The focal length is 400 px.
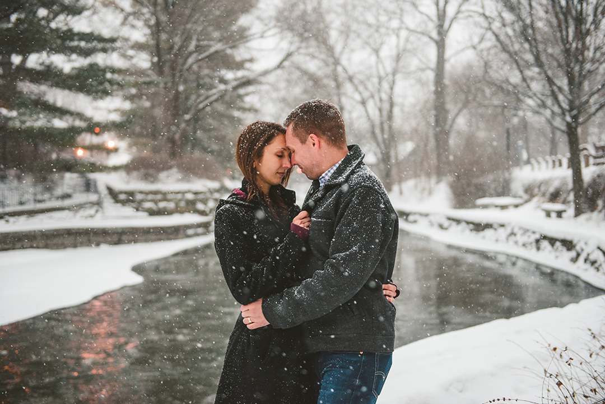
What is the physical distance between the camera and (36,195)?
1614 cm

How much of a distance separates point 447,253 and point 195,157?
13766 mm

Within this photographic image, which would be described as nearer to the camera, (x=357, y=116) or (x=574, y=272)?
(x=574, y=272)

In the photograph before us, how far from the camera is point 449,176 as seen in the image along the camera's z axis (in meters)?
21.3

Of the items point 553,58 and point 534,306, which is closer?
point 534,306

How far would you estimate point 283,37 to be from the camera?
20.4 m

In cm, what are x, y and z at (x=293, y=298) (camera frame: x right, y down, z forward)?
(-4, 42, 170)

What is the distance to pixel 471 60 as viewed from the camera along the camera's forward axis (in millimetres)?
24266

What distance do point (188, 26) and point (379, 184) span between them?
21.5 meters

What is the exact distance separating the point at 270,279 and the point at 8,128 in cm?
1758

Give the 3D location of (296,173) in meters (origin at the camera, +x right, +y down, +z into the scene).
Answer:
(-0.68, -3.00, 41.66)

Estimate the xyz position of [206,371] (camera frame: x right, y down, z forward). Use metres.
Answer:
(-1.08, 1.92, 4.47)

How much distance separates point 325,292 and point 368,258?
9.3 inches

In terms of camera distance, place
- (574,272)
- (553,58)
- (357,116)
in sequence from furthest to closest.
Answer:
(357,116), (553,58), (574,272)

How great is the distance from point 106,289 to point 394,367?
6649mm

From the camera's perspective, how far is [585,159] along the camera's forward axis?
1298cm

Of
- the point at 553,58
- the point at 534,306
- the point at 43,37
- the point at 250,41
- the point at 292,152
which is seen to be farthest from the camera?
the point at 250,41

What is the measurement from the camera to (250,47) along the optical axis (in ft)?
67.6

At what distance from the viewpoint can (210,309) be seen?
6848mm

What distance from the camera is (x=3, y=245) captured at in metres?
11.1

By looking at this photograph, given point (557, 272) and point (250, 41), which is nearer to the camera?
point (557, 272)

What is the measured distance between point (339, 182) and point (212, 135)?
23501 mm

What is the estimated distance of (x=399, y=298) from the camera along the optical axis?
7.42 m
